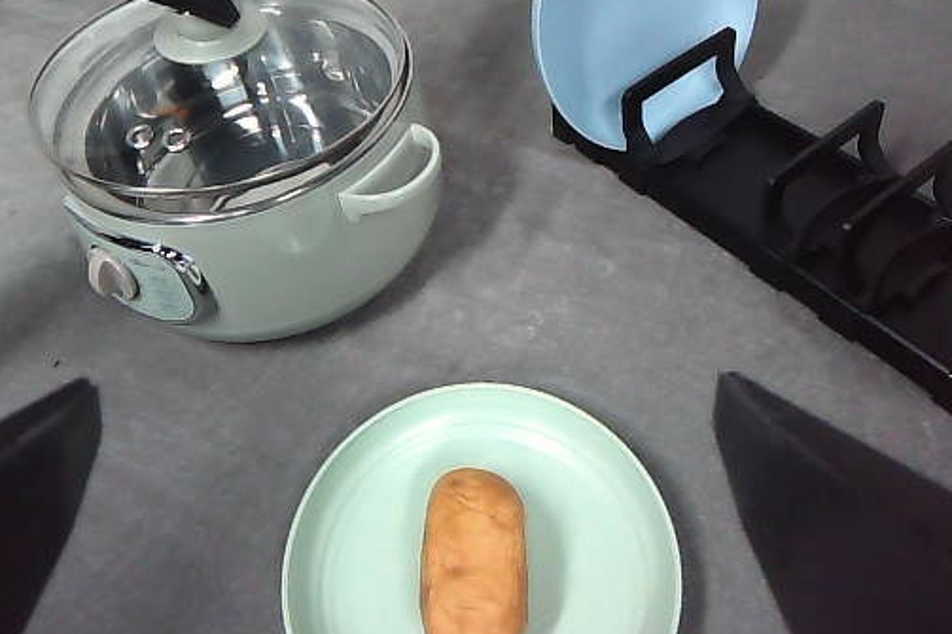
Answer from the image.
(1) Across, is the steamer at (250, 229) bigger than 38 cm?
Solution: nope
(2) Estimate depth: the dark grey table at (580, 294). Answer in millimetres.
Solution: 569 mm
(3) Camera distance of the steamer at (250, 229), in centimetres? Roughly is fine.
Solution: 48 cm
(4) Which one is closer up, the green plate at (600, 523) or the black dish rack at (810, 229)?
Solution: the green plate
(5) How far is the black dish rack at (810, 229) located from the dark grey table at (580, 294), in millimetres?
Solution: 149 mm
